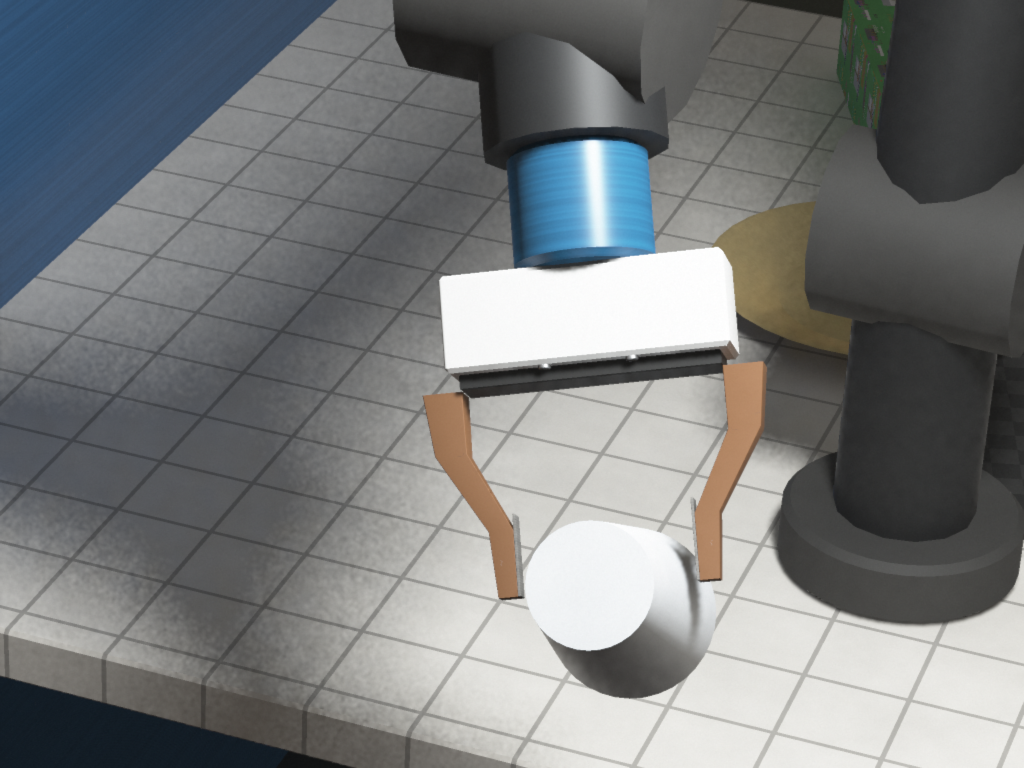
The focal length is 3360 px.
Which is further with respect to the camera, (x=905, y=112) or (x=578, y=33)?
(x=905, y=112)

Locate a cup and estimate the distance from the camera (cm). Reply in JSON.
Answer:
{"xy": [621, 607], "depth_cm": 122.4}

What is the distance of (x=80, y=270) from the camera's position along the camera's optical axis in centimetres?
199.0

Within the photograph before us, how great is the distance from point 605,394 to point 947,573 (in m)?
0.28

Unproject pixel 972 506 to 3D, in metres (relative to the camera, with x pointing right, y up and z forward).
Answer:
(0.235, -0.063, 1.715)

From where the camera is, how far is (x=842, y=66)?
7.430 ft

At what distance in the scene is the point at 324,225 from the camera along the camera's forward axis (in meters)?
2.06

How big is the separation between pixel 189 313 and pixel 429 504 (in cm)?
24.7

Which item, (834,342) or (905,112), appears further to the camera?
(834,342)

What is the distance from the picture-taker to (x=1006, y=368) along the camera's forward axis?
1.94 m

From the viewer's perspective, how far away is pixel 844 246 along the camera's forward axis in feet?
5.34

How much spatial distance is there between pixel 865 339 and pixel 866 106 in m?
0.53

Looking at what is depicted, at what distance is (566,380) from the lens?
128.9 centimetres

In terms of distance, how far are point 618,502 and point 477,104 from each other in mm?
502

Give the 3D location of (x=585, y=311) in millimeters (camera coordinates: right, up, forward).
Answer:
(28, 28, 1283)

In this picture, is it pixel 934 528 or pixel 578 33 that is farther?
pixel 934 528

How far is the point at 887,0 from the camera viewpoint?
2.26 metres

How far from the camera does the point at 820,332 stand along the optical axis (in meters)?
1.96
